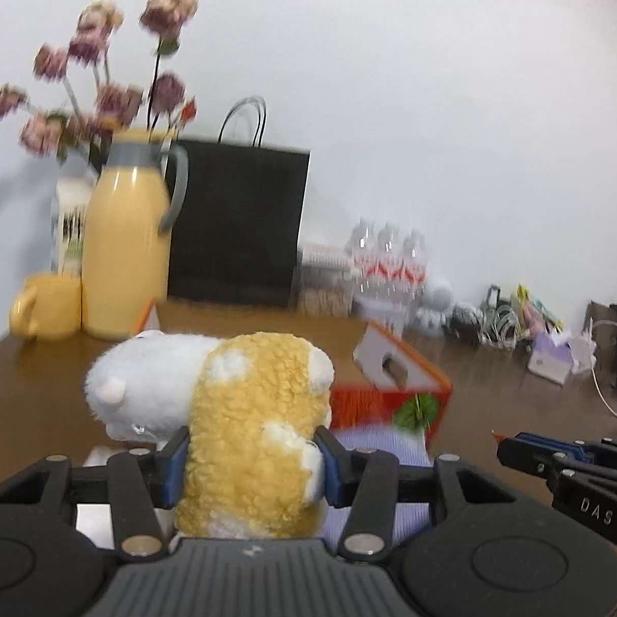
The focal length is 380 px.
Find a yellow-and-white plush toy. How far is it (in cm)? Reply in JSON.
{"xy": [255, 466], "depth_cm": 11.4}
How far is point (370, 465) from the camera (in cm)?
9.6
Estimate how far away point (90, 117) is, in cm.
53.5
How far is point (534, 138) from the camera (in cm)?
71.6
